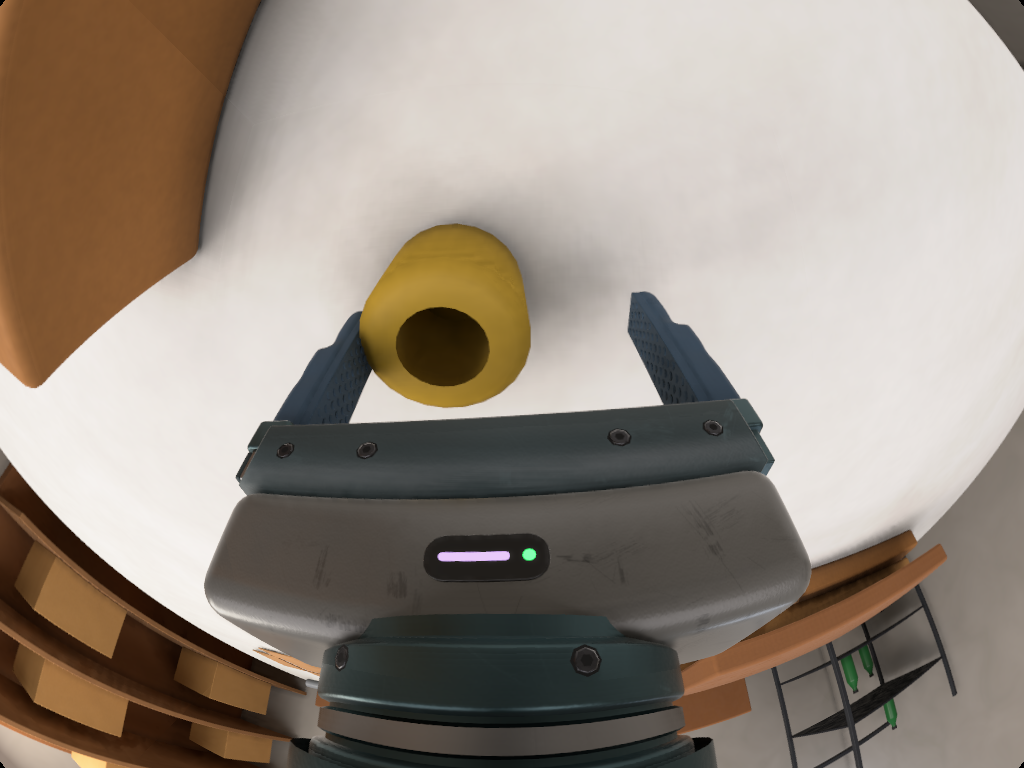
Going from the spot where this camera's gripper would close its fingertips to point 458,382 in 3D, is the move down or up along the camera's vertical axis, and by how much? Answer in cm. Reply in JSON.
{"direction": "down", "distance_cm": 2.7}

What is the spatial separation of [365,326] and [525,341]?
0.061 metres

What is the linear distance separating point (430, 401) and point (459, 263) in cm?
6.0

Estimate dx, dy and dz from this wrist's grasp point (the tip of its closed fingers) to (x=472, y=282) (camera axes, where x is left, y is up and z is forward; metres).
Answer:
(0.009, 0.007, -0.034)

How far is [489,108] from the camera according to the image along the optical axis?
132mm

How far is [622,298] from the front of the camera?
0.190 metres

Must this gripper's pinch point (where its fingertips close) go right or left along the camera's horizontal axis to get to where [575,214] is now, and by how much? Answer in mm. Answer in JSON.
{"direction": "right", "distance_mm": 34}

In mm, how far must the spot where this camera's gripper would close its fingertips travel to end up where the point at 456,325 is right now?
39

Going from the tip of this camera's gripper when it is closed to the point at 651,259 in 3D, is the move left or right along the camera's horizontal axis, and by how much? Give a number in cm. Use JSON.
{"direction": "right", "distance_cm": 7.4}

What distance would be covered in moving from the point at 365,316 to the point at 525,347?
6.2 cm

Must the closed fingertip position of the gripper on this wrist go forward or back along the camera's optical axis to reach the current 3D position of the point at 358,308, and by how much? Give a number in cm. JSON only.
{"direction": "forward", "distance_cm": 2.9}

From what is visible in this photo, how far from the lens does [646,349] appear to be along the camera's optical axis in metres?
0.141

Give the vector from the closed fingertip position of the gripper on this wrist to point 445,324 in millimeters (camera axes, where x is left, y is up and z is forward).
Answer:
(29, 2, 30)

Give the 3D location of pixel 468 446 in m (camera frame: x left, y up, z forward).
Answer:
(0.008, -0.012, 0.073)

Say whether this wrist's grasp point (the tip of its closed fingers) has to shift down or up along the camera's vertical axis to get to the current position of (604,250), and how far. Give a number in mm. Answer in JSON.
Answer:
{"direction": "up", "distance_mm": 36}

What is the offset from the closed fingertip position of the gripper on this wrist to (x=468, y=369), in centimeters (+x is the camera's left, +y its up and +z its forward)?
(1.4, -2.2, -0.3)

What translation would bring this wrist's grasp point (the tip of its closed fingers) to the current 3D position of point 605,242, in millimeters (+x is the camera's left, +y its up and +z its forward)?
(-49, 40, 10)

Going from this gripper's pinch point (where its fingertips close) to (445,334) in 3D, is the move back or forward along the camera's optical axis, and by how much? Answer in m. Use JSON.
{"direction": "forward", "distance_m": 0.023}

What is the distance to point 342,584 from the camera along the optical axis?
0.049 metres

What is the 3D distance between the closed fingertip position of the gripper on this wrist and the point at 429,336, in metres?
0.038
